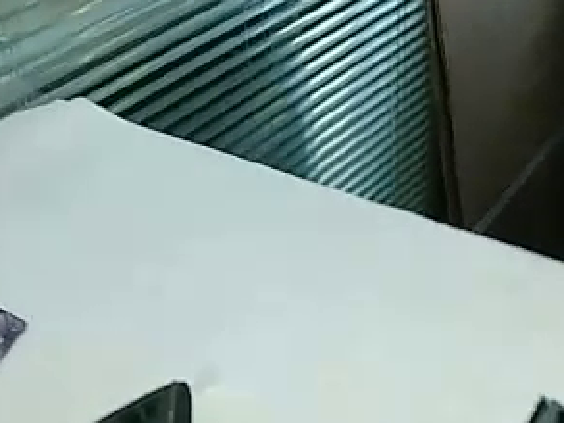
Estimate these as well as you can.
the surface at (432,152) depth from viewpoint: 1333 mm
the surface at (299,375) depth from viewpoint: 478 mm
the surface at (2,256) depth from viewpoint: 592 mm
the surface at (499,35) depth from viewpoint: 1274 mm
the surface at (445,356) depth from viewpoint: 483 mm
